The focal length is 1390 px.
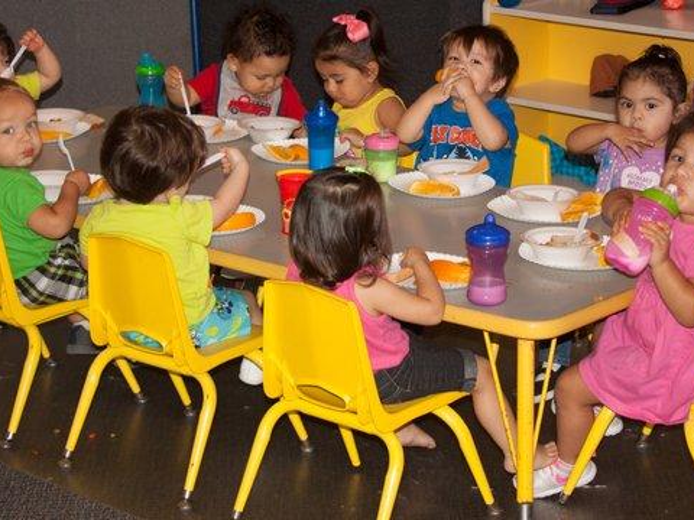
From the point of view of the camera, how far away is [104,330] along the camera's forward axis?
11.7ft

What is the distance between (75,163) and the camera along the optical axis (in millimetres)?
4255

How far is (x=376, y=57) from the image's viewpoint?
456 centimetres

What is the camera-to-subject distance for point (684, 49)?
225 inches

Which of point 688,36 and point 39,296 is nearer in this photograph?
point 39,296

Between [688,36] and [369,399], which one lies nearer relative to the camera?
[369,399]

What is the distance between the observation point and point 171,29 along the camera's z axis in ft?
22.5

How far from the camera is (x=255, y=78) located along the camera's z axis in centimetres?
486

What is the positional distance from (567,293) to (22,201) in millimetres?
1565

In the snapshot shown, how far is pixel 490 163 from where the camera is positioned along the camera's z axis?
412 centimetres

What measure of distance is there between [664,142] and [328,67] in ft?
3.87

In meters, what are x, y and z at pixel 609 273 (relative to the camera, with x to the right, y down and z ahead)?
(0.60, 0.03, 3.16)

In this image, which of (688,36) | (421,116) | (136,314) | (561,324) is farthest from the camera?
(688,36)

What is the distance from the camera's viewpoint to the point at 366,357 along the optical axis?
2.97 metres

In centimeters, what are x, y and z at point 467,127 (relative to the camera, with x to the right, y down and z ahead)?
(36, -40, 417)

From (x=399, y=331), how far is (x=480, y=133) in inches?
37.7

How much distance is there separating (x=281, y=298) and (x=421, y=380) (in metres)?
0.39

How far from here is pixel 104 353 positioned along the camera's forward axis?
11.7 feet

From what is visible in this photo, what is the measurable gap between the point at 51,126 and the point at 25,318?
3.39ft

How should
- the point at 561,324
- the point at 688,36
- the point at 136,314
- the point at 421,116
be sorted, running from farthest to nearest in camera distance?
the point at 688,36, the point at 421,116, the point at 136,314, the point at 561,324

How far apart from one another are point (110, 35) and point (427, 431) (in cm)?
343

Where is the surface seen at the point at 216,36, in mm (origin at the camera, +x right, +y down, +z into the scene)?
(-621, -1060, 6616)

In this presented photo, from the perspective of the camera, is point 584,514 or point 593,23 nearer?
point 584,514
